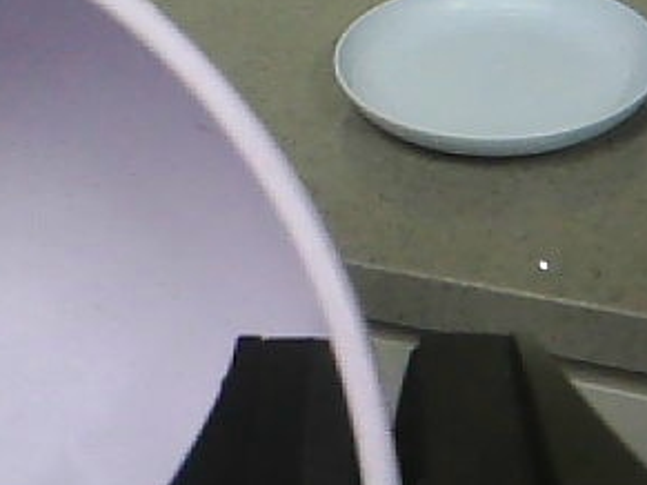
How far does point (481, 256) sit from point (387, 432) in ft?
1.664

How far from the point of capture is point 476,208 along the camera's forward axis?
63.7 cm

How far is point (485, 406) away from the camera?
0.340ft

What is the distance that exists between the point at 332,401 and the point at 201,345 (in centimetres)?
5.6

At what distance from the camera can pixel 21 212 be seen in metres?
0.164

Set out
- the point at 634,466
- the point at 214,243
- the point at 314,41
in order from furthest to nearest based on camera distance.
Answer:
the point at 314,41
the point at 214,243
the point at 634,466

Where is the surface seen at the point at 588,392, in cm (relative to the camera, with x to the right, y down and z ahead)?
(14.3, 8.1, 60.2)

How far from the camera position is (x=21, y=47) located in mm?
140

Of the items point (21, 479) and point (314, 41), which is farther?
point (314, 41)

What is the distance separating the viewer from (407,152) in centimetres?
68.8

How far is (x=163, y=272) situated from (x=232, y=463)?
6.5 cm

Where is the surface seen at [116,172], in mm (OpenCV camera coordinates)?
(-28, -10, 152)

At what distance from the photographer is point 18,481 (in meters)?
0.171

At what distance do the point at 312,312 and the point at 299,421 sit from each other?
36mm

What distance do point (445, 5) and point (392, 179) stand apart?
203 mm

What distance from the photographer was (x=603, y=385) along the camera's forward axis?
59.4 cm

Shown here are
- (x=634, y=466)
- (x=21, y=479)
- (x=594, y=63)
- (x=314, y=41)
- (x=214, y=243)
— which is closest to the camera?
(x=634, y=466)

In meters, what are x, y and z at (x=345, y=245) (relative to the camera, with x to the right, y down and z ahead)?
(0.013, 0.002, 0.619)

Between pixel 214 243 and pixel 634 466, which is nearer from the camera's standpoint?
pixel 634 466

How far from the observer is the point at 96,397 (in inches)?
6.63

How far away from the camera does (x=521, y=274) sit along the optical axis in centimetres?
58.7
